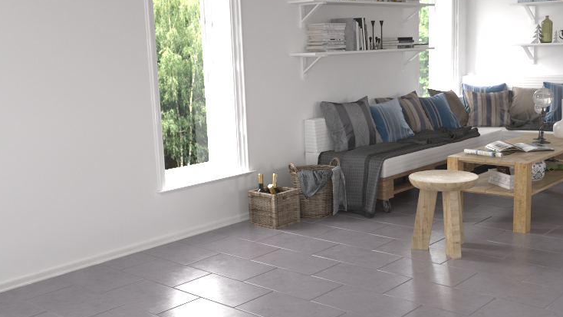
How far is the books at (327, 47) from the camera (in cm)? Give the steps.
Edges: (305, 47), (345, 46)
Physical size ≈ 33.4 cm
Apparent size = √((345 - 305)² + (47 - 46)²) = 40 px
Focal length ≈ 680 px
Depth = focal length · physical size / apparent size = 680 · 33.4 / 40 = 567.8 cm
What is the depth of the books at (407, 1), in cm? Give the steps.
Edges: (395, 2), (419, 1)
Physical size ≈ 22.9 cm
Apparent size = √((419 - 395)² + (2 - 1)²) = 24 px
Depth = focal length · physical size / apparent size = 680 · 22.9 / 24 = 648.8 cm
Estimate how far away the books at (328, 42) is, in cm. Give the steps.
Edges: (308, 42), (344, 41)
Physical size ≈ 30.3 cm
Apparent size = √((344 - 308)² + (42 - 41)²) = 36 px
Depth = focal length · physical size / apparent size = 680 · 30.3 / 36 = 572.3 cm
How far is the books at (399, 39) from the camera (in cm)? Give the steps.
Edges: (381, 39), (413, 39)
Physical size ≈ 30.0 cm
Apparent size = 413 - 381 = 32 px
Depth = focal length · physical size / apparent size = 680 · 30.0 / 32 = 637.5 cm
